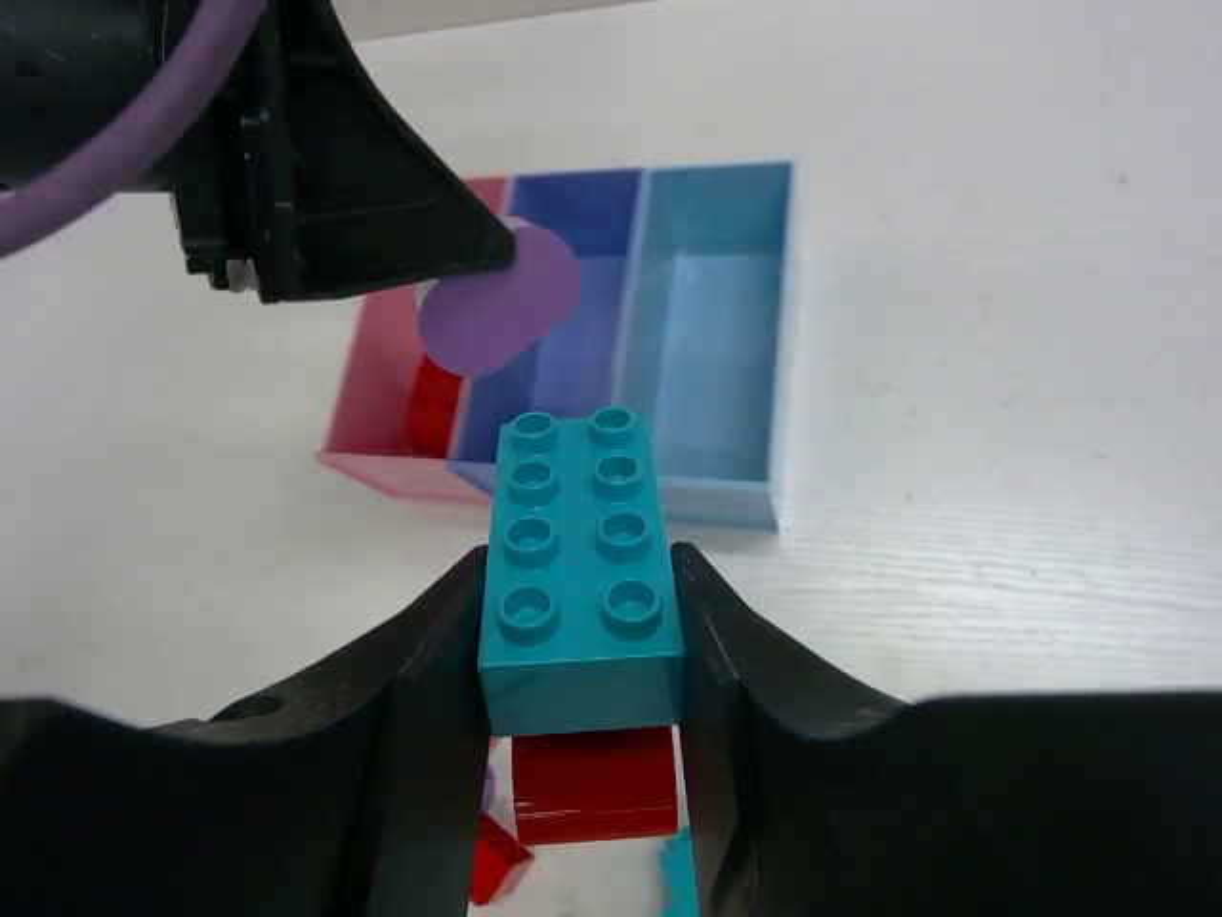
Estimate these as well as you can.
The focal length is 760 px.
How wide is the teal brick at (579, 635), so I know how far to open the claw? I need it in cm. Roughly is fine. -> 3cm.
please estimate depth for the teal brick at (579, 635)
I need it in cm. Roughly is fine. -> 12cm.
